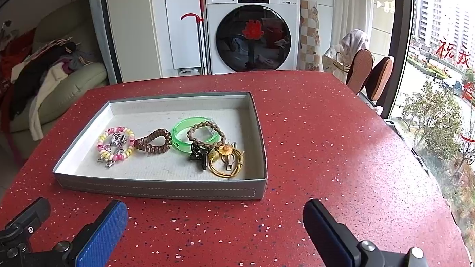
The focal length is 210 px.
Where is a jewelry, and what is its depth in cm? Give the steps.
Location: (141, 144)
Edge pixels: (142, 150), (171, 135)
Span in pixels = √((171 − 142)² + (150 − 135)²) = 33 px
Real span ≈ 4.8 cm
Distance = focal length × real span ÷ span in pixels = 210 × 4.8 ÷ 33 = 30.5 cm
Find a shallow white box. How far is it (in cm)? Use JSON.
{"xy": [162, 182], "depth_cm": 21.5}
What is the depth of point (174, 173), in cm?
26.8
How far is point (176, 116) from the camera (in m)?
0.378
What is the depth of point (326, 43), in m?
1.287
